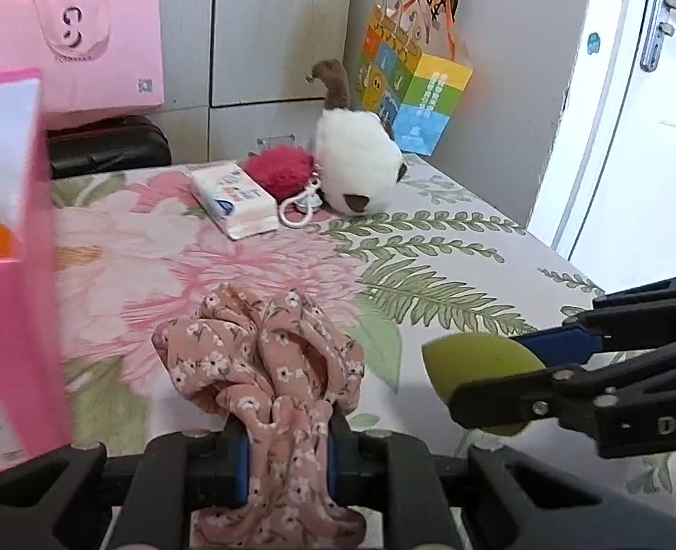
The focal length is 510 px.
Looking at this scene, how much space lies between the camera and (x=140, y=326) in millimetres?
265

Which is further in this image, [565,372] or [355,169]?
[355,169]

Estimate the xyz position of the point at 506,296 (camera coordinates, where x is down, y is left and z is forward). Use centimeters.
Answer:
(1.4, -12.1, 35.1)

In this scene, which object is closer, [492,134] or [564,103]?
[564,103]

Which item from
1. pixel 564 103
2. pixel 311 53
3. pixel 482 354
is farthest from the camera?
pixel 311 53

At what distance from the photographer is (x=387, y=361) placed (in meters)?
0.278

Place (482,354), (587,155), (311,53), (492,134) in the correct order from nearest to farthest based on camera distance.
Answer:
(482,354) < (587,155) < (492,134) < (311,53)

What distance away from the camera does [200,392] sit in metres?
0.134

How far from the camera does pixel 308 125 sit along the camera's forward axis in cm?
125.2

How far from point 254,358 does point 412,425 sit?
0.128 metres

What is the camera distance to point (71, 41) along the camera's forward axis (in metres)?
0.731

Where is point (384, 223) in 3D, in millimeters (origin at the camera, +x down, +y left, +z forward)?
(-42, -38, 410)

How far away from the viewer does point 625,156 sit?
0.809 m

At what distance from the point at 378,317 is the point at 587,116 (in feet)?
2.065

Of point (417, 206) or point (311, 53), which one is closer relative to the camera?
point (417, 206)

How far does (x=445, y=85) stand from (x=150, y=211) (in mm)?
632

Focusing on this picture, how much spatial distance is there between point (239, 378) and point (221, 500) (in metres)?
0.040

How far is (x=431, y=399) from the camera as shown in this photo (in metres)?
0.257

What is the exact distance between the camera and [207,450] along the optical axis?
102 millimetres

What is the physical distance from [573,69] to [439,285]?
533mm

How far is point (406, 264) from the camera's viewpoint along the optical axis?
362 millimetres

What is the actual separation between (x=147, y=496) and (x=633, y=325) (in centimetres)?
21.6

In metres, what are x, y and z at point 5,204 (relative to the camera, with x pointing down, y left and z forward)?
(-0.052, 0.231, 0.300)
